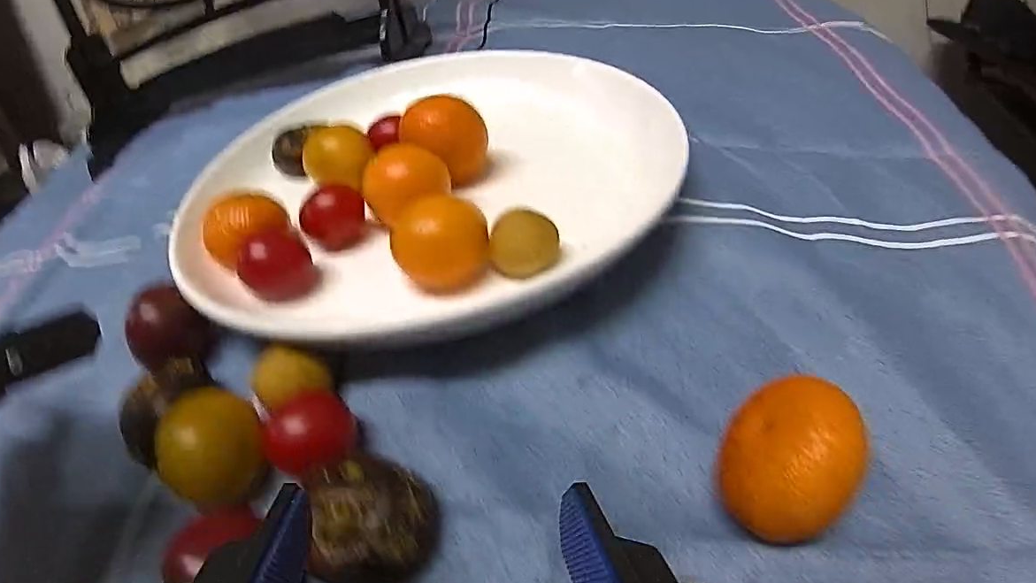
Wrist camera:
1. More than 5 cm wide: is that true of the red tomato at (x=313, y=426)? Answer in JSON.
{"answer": false}
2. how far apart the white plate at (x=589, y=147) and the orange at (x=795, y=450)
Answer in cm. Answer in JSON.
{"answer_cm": 20}
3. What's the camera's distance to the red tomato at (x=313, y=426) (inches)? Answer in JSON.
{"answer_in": 6}
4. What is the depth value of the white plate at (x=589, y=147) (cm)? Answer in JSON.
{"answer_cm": 26}
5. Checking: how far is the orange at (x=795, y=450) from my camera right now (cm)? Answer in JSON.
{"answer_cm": 11}
